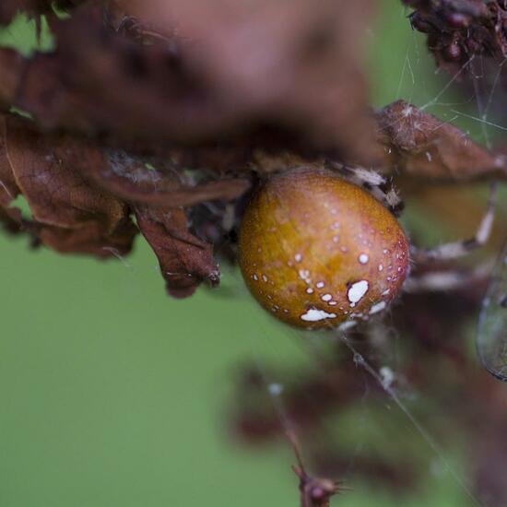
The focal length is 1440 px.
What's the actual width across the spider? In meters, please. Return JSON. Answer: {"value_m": 0.011}
